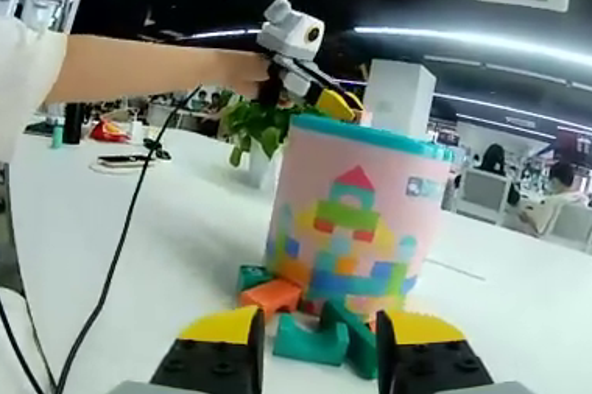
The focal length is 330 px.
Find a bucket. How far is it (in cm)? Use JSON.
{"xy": [355, 215], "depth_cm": 30.5}
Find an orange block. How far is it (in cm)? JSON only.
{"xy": [276, 296], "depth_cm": 29.5}
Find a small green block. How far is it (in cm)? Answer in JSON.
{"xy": [324, 348], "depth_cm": 24.3}
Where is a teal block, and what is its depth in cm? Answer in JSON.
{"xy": [248, 274], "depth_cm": 32.1}
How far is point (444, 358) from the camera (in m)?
0.072
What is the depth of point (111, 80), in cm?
34.6
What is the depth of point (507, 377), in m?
0.227
